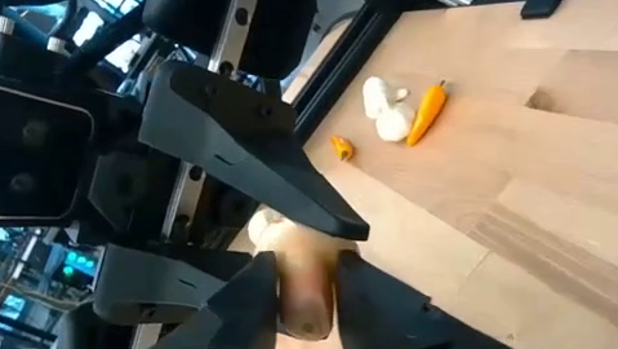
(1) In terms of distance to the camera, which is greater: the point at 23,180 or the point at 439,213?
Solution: The point at 439,213
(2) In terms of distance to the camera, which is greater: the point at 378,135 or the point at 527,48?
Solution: The point at 378,135
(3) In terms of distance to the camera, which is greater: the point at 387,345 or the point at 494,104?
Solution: The point at 494,104
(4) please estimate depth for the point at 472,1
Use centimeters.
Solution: Roughly 41.6 centimetres
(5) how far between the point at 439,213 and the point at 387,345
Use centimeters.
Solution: Roughly 23.7 centimetres
